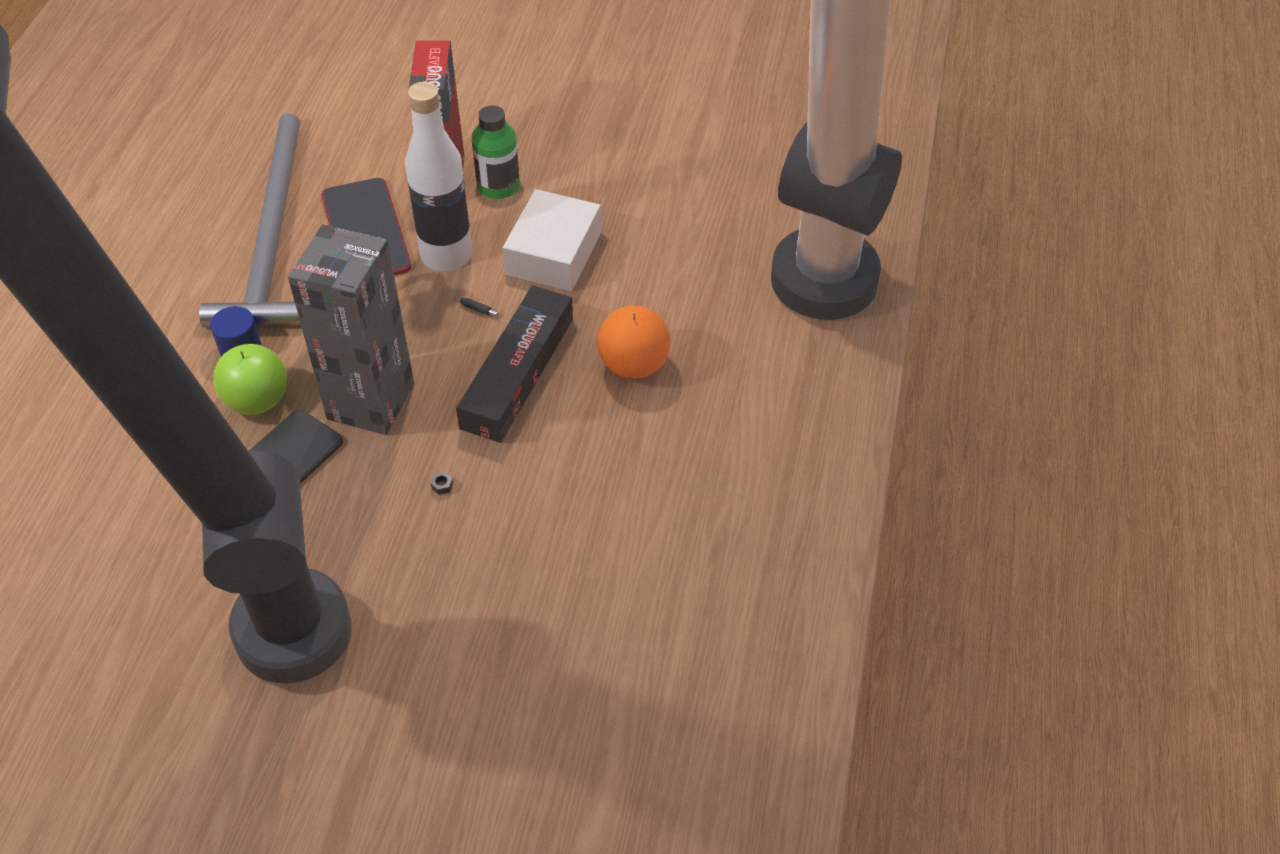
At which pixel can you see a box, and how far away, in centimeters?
(353, 327), 133.4 centimeters

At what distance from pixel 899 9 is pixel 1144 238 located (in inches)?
37.12

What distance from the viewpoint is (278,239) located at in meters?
1.617

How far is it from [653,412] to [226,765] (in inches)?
21.47

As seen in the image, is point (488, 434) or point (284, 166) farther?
point (284, 166)

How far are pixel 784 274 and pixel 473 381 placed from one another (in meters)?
0.365

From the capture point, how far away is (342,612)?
4.247 ft

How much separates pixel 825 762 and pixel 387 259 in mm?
616

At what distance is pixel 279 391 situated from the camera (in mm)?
1454

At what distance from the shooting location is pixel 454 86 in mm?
1626

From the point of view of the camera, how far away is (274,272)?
1604 millimetres

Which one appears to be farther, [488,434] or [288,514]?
[488,434]

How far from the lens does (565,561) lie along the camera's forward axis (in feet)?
4.494

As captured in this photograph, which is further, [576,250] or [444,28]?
[444,28]

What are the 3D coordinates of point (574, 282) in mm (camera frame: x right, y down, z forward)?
(-73, -162, 1589)

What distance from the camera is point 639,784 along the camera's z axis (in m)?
1.230

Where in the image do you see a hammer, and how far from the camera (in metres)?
(268, 238), 1.602 metres

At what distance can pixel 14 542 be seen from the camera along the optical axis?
138.0cm

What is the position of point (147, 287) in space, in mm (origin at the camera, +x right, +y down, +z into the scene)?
(-552, -156, 1589)
